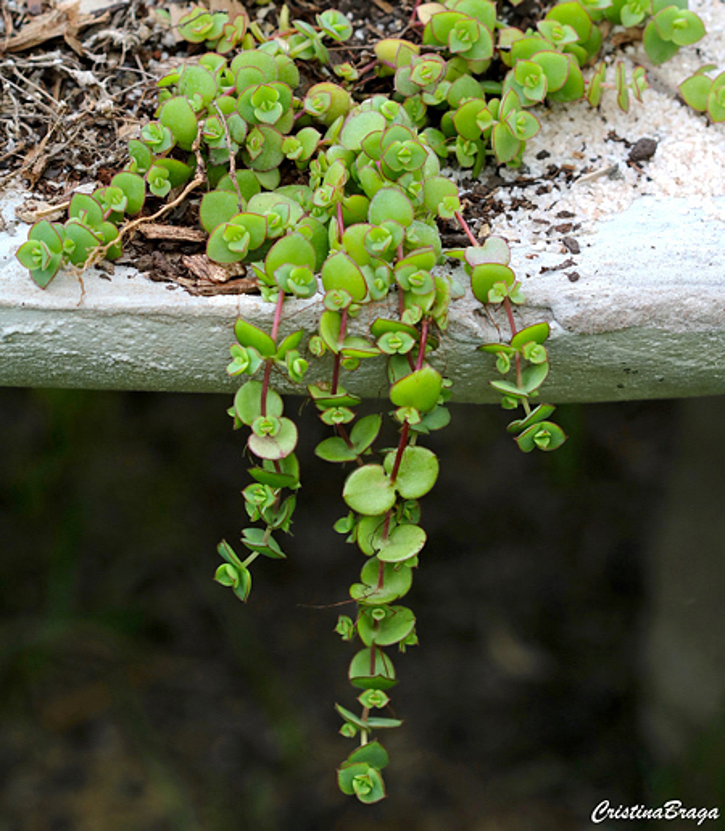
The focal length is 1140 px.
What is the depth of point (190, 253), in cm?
29.2
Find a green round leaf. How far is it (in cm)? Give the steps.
Position in the image: (387, 587)
Endpoints: (350, 593), (411, 574)
Apparent size = √((411 − 350)² + (593 − 574)²) = 64 px
True size ≈ 1.5 cm
Depth = focal length × true size / apparent size = 1140 × 1.5 / 64 = 26.7 cm
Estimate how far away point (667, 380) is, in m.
0.29
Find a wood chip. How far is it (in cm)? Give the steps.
Position in the image: (173, 232)
Endpoints: (139, 229), (207, 235)
Apparent size = √((207 − 139)² + (235 − 229)²) = 68 px
True size ≈ 1.7 cm
Depth = focal length × true size / apparent size = 1140 × 1.7 / 68 = 28.5 cm
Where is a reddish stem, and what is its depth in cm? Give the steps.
Position in the image: (271, 359)
Endpoints: (261, 414), (281, 292)
Apparent size = √((281 − 261)² + (414 − 292)²) = 124 px
True size ≈ 2.8 cm
Depth = focal length × true size / apparent size = 1140 × 2.8 / 124 = 25.7 cm
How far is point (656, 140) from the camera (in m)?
0.31
